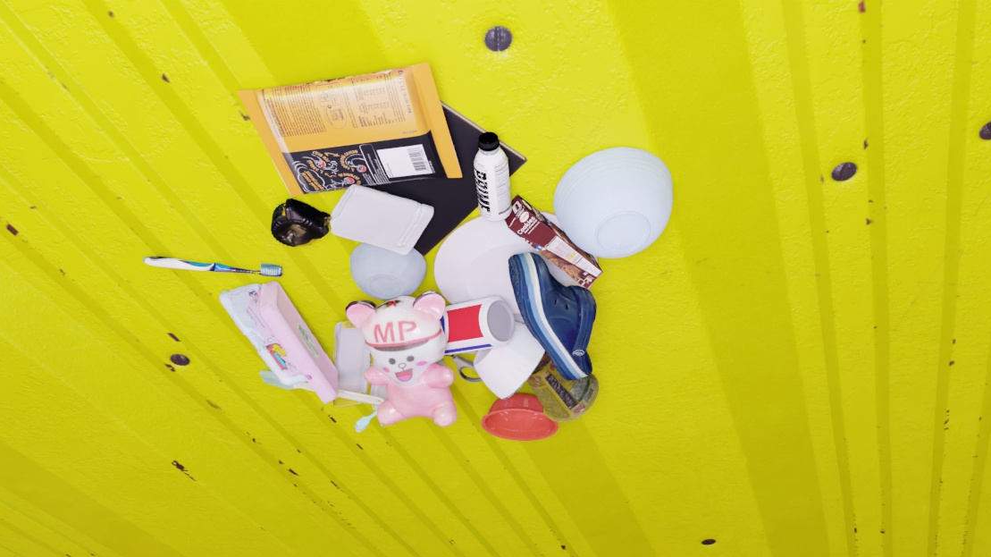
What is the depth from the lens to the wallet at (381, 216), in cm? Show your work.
Edge pixels: (334, 206), (423, 232)
Physical size across the line of sight ≈ 11.7 cm
Size in pixels = √((423 - 334)² + (232 - 206)²) = 93 px
Focal length ≈ 820 px
Distance = focal length · physical size / size in pixels = 820 · 11.7 / 93 = 103.2 cm
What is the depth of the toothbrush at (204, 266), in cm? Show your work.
Edge pixels: (143, 262), (283, 270)
Physical size across the line of sight ≈ 19.2 cm
Size in pixels = √((283 - 143)² + (270 - 262)²) = 140 px
Distance = focal length · physical size / size in pixels = 820 · 19.2 / 140 = 112.5 cm
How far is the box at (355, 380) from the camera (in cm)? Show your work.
Edge pixels: (357, 329), (356, 431)
Physical size across the line of sight ≈ 15.9 cm
Size in pixels = √((357 - 356)² + (431 - 329)²) = 102 px
Distance = focal length · physical size / size in pixels = 820 · 15.9 / 102 = 127.8 cm
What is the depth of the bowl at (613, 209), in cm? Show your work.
Edge pixels: (553, 202), (673, 202)
Physical size across the line of sight ≈ 14.8 cm
Size in pixels = 673 - 553 = 120 px
Distance = focal length · physical size / size in pixels = 820 · 14.8 / 120 = 101.1 cm
